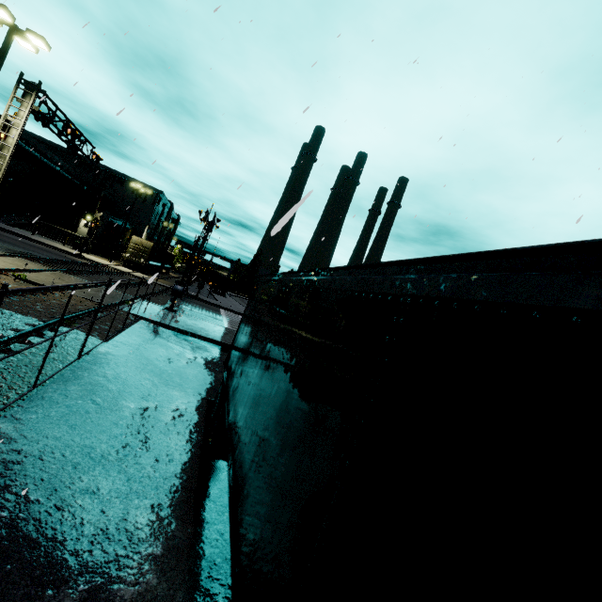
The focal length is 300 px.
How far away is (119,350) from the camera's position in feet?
30.5

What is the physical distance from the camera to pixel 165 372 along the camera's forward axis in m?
9.77

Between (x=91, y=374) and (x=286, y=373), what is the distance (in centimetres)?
617

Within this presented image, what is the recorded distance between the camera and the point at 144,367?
30.0ft

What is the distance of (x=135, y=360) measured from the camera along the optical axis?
30.0ft

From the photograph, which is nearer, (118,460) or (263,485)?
(263,485)

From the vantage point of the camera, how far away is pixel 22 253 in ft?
67.7

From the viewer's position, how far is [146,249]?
1518 inches

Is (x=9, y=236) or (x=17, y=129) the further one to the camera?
(x=9, y=236)

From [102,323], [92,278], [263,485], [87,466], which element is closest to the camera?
[263,485]

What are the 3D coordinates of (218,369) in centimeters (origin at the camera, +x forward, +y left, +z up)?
(1238, 339, -281)

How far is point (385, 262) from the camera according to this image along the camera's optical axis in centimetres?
208

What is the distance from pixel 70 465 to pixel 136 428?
72.6 inches

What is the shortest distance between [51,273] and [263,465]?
19067 mm

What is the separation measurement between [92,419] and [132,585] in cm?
315

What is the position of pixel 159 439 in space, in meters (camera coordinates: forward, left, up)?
(6.13, 2.88, -2.83)

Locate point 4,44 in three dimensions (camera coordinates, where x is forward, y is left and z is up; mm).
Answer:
(12594, 12417, 10724)

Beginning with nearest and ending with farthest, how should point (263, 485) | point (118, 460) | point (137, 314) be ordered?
1. point (263, 485)
2. point (118, 460)
3. point (137, 314)

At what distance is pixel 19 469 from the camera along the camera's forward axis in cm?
383

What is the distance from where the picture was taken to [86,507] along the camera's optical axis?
3994mm

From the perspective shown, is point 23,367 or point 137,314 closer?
point 23,367

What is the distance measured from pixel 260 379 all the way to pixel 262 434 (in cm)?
105

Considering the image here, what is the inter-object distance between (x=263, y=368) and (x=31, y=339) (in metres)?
6.74
